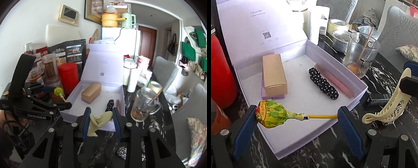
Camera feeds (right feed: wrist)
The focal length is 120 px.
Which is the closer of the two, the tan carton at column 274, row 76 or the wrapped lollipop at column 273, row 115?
The wrapped lollipop.
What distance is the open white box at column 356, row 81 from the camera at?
27.2 cm.
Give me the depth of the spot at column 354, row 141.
8.0 cm.
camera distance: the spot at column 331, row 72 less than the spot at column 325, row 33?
Yes.
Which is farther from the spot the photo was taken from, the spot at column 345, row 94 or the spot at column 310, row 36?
The spot at column 310, row 36.
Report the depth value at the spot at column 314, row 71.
30.3 cm.
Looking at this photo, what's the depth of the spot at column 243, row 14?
26.5 cm.
